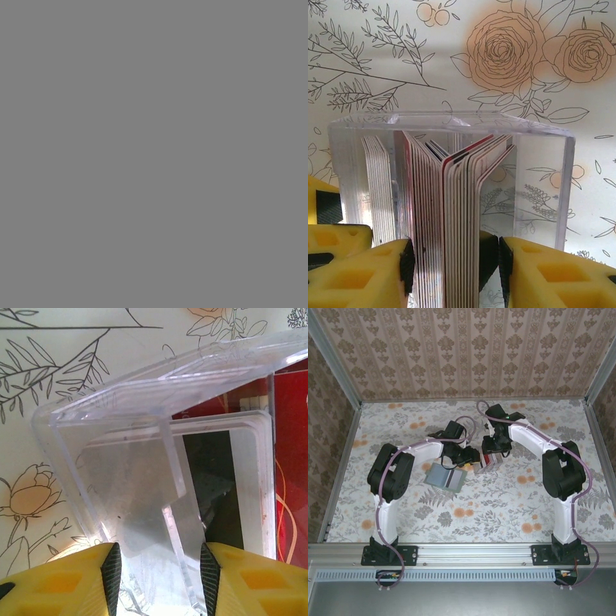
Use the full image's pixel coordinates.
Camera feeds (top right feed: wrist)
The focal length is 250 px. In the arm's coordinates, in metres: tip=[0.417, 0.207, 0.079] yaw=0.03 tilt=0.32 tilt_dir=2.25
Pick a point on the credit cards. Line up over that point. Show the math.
Credit cards: at (451, 212)
Spot straight below the gripper: (456, 249)
Offset right in the picture: about 0.000 m
Offset up in the picture: about 0.017 m
Picture right, in the arm's axes = (cos(yaw), sin(yaw)) = (cos(0.03), sin(0.03)) = (1.000, 0.030)
Picture up, in the arm's axes = (-sin(yaw), cos(yaw)) = (-0.030, 1.000)
Move = offset right * picture right + offset up * picture up = 0.000 * (1.000, 0.030) + 0.017 * (-0.030, 1.000) = (-0.001, 0.017) m
Goal = tip + move = (0.417, 0.207) + (-0.001, 0.017) = (0.416, 0.224) m
Length of the move = sqrt((-0.001)^2 + 0.017^2) = 0.017 m
Lined up to begin with (within 0.02 m)? 0.017 < 0.02, so yes
